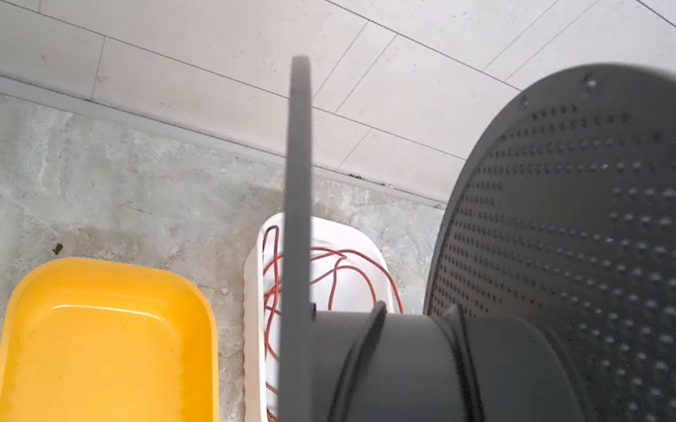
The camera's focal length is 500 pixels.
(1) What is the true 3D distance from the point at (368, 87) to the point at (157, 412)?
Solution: 406 millimeters
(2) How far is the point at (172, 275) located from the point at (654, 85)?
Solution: 379 millimeters
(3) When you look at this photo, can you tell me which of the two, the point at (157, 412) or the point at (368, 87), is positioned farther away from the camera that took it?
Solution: the point at (368, 87)
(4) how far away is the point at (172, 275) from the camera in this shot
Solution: 410 millimeters
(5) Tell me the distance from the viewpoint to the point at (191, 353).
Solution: 427 millimeters
